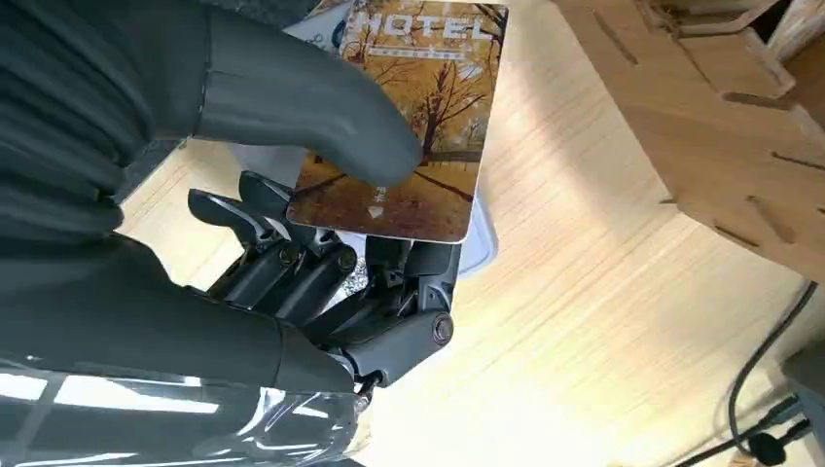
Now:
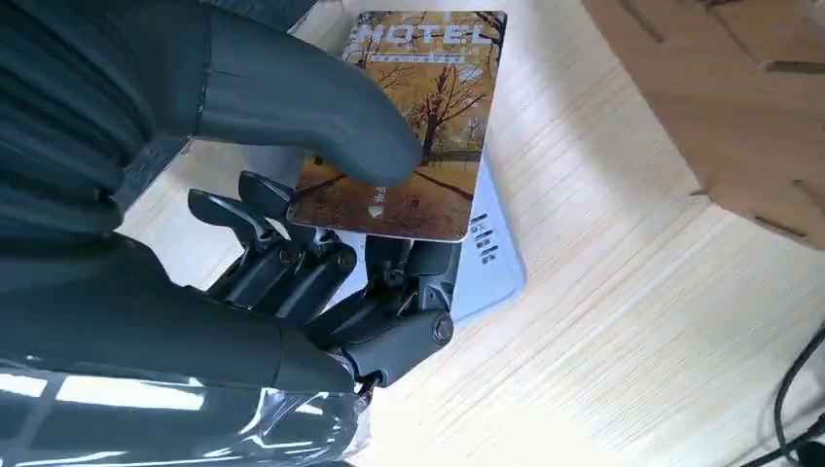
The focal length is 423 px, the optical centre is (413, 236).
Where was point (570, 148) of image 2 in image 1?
[549, 156]
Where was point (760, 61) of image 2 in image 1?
[719, 91]
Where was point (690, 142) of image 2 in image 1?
[661, 155]
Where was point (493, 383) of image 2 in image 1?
[471, 374]
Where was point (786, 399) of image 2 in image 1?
[740, 395]
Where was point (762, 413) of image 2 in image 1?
[717, 407]
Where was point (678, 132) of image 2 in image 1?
[650, 145]
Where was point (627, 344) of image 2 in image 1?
[598, 340]
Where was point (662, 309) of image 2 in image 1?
[630, 308]
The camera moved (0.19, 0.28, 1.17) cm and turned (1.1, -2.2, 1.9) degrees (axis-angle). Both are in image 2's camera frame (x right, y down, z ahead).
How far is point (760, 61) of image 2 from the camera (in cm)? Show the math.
Match in image 1: (719, 91)
Lens distortion: small
With the camera's turn undone = (719, 91) rotated by (-1.1, 2.2, -1.9) degrees = (737, 85)
Disparity in y = 85 - 61 = 24 px
Pixels from centre = 85 - 236 = -151 px
Depth = (focal length * move down - pixels from centre * move ahead) / disparity = (423 * 0.28 - (-151) * 1.17) / 24 = (118.44 - (-176.67)) / 24 = 295.11 / 24 = 12.3 cm
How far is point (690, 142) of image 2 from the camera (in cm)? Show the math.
Match in image 1: (661, 155)
Lens distortion: small
With the camera's turn undone = (661, 155) rotated by (-1.1, 2.2, -1.9) degrees = (680, 153)
Disparity in y = 153 - 142 = 11 px
Pixels from centre = 153 - 236 = -83 px
Depth = (focal length * move down - pixels from centre * move ahead) / disparity = (423 * 0.28 - (-83) * 1.17) / 11 = (118.44 - (-97.11)) / 11 = 215.55 / 11 = 19.6 cm
